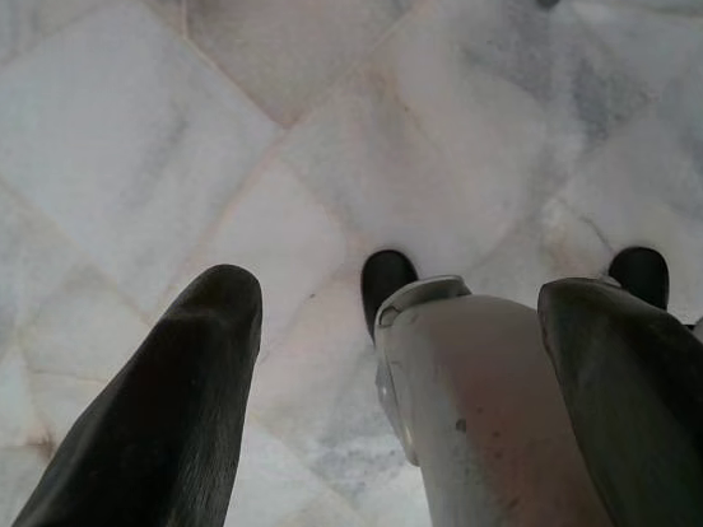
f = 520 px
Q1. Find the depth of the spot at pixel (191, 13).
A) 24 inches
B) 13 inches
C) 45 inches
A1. A

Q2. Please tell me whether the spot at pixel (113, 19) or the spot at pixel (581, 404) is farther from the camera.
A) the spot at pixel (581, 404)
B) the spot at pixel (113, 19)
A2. B

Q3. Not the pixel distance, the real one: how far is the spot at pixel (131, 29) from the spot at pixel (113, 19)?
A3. 1 inch

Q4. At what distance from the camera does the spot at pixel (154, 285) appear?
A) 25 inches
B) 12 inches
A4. A

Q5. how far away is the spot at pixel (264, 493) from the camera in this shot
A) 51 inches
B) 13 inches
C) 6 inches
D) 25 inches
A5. D

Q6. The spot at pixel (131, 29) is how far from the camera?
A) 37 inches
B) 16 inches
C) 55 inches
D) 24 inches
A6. D

